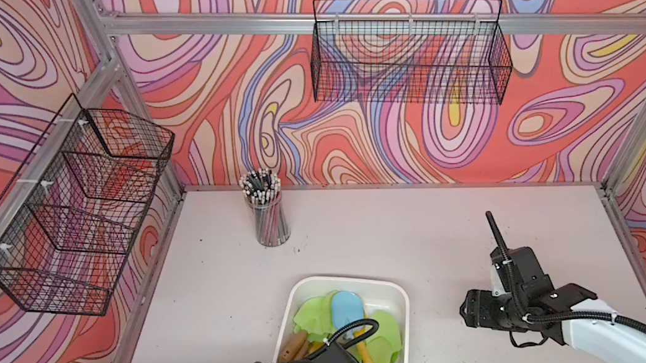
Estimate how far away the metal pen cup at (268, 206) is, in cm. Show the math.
True span ≈ 19.5 cm
Endpoints: (255, 168), (282, 244)
Span in the image = √((282 − 255)² + (244 − 168)²) = 81 px
Focal length ≈ 450 px
Distance = focal length × true span ÷ span in the image = 450 × 19.5 ÷ 81 = 108.3 cm
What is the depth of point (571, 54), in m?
0.992
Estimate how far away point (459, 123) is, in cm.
112.2
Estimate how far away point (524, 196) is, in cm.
124.3
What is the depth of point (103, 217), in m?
0.939
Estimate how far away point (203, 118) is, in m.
1.095
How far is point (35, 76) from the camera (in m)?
0.751
